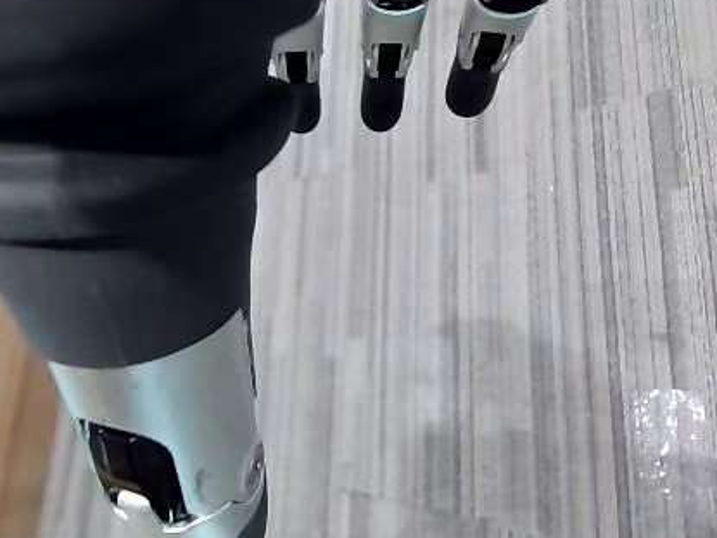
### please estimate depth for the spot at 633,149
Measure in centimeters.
61.2

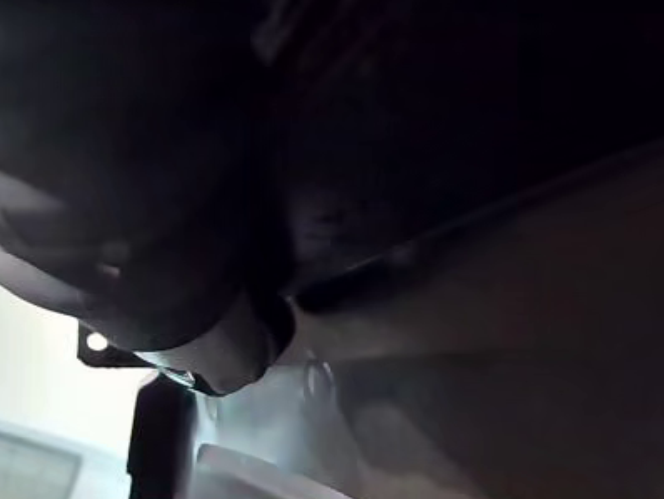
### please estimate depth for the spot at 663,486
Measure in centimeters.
4.8

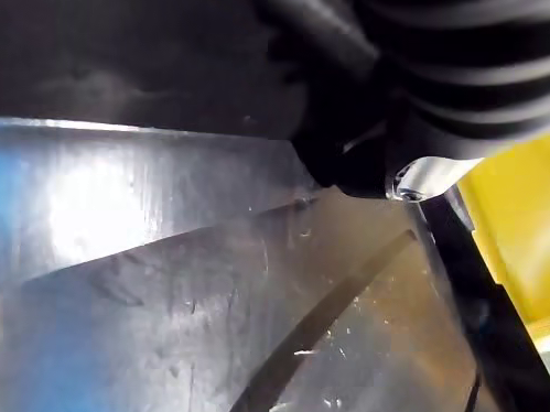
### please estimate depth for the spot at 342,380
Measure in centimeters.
10.1

